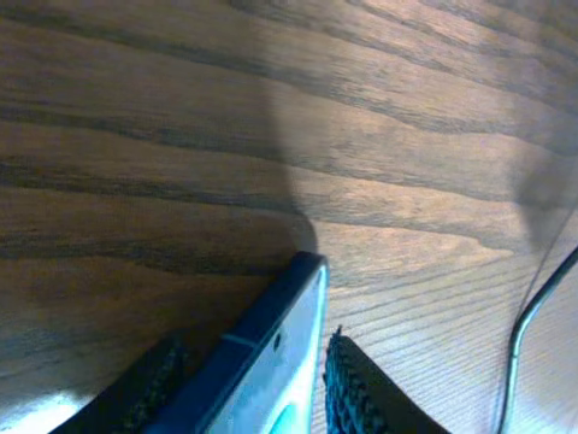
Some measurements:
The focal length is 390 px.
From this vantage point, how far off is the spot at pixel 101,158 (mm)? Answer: 71 mm
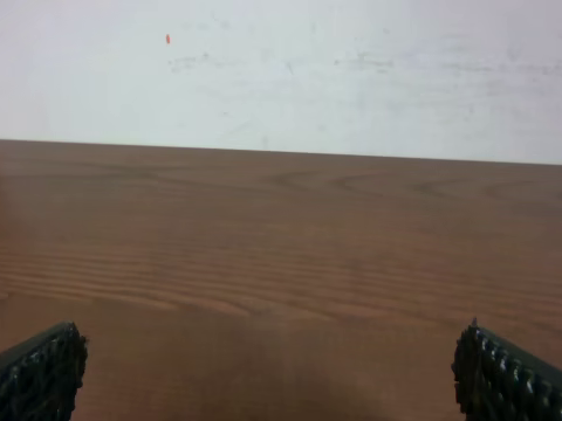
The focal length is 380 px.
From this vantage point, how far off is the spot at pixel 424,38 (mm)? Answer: 516 mm
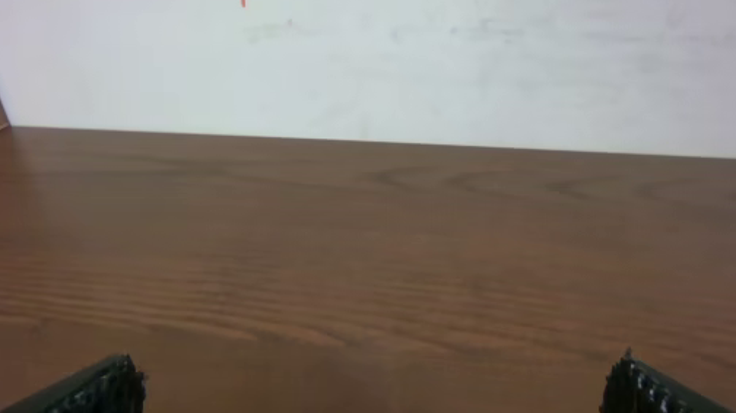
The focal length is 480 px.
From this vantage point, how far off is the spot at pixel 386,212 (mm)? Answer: 467 mm
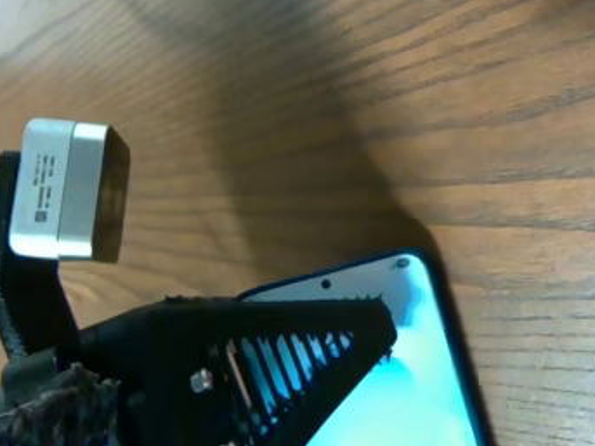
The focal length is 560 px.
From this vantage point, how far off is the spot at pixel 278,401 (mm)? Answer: 171 mm
